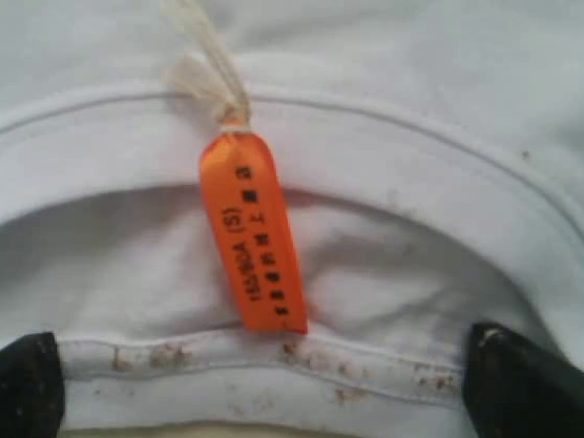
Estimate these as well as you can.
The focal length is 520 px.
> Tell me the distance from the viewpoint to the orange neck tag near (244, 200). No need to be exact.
Maybe 10 centimeters.
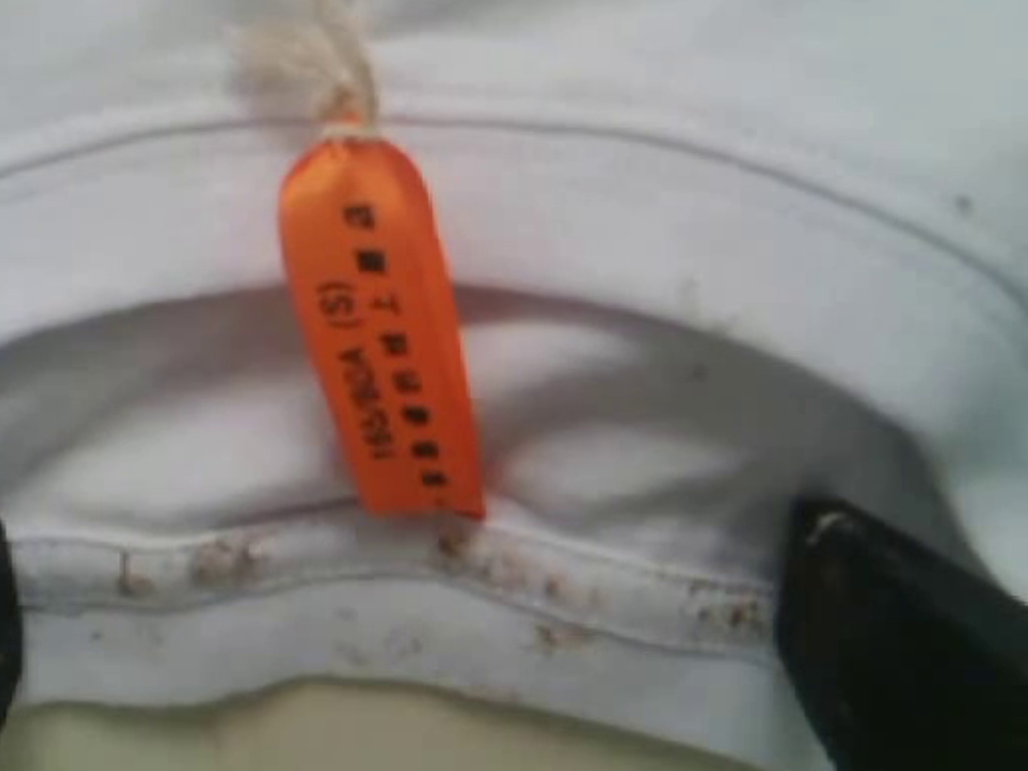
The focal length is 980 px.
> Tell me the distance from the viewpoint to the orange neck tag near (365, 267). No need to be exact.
Maybe 10 centimeters.
